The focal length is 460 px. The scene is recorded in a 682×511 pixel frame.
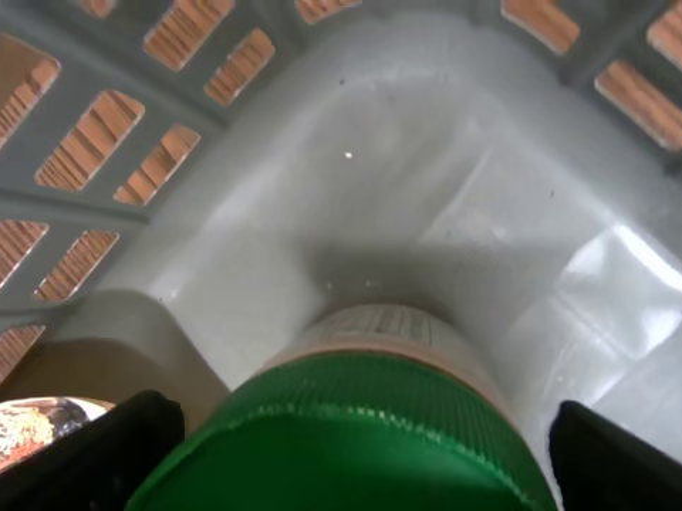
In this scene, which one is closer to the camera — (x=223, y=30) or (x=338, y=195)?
(x=223, y=30)

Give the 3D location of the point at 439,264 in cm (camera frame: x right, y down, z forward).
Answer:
(2.9, 0.3, 13.6)

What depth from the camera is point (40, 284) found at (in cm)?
13.5

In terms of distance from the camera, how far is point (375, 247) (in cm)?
13.9

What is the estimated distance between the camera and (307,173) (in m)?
0.142

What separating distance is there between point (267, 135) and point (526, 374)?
0.105m

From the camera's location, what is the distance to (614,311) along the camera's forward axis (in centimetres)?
12.7

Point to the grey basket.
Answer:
[80, 142]

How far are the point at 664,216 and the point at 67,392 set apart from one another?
0.183 meters

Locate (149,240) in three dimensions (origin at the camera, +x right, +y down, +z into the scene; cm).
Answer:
(-6.0, -0.5, 14.8)

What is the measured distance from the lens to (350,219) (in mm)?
140

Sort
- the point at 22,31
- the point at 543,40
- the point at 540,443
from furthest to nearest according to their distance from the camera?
the point at 540,443 → the point at 543,40 → the point at 22,31

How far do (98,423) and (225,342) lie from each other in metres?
0.071

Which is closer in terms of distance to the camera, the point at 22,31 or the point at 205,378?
the point at 22,31

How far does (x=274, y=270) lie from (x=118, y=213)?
0.154 feet

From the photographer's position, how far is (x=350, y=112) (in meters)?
0.138

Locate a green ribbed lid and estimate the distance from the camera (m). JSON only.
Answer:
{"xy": [363, 427], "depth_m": 0.054}

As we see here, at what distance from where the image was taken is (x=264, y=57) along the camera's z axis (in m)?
0.127

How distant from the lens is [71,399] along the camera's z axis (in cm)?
13.5
